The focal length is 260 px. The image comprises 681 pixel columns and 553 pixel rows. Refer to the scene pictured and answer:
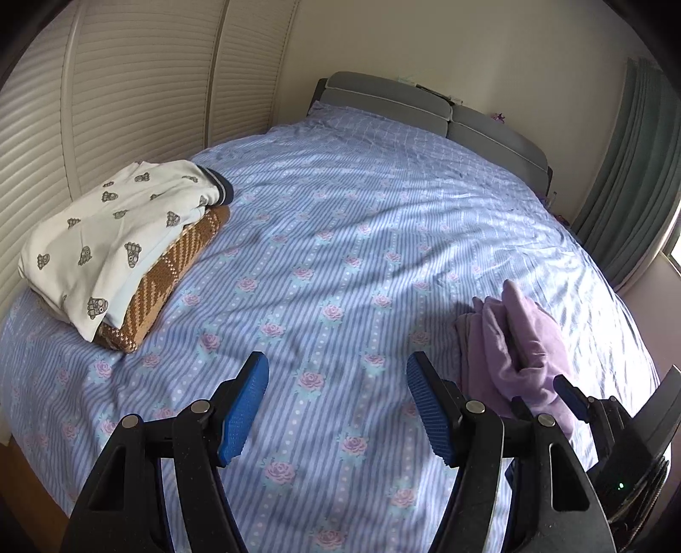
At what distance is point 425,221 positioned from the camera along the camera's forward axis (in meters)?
0.48

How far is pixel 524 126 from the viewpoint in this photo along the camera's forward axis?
4.633 feet

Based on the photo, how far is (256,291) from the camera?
0.28 metres

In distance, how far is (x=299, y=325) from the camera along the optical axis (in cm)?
26.1

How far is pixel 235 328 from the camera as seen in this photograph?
0.800ft

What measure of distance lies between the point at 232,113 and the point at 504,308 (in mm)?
1821

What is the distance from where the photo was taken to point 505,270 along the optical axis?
42.8 centimetres

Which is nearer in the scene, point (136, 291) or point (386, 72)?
point (136, 291)

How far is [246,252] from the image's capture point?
321 mm

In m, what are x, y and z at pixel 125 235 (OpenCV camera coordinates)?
(-0.184, -0.047, 0.169)

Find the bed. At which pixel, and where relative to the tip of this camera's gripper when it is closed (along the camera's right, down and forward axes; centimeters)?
(340,238), offset (0.5, -11.0, 24.8)

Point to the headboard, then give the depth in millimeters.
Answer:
(425,108), 1405 millimeters

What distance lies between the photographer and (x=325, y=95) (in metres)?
1.45

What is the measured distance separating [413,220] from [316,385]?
368 mm

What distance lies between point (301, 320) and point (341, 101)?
1749mm

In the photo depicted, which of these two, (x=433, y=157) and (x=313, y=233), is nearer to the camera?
(x=313, y=233)

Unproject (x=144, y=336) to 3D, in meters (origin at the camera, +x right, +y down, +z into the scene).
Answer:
(-0.198, 0.049, 0.213)

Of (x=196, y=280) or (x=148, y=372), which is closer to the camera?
(x=148, y=372)

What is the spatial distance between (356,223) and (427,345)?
232mm
